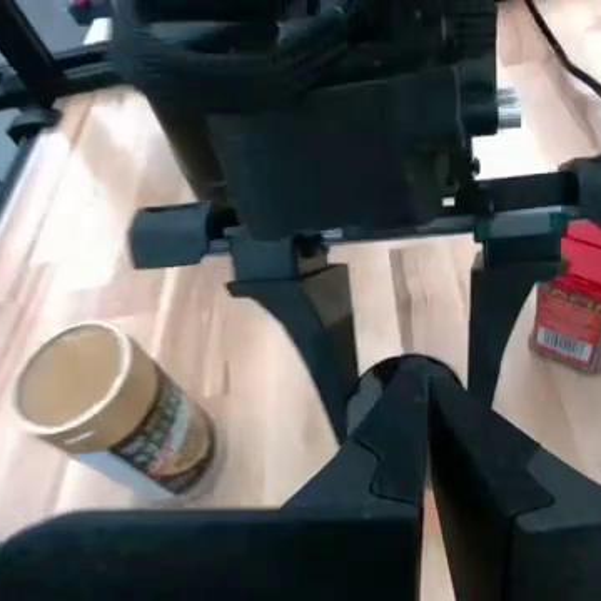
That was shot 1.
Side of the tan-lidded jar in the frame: left.
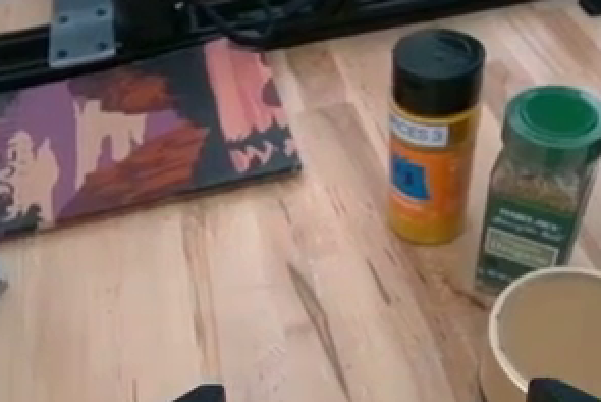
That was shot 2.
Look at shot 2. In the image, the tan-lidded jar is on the right.
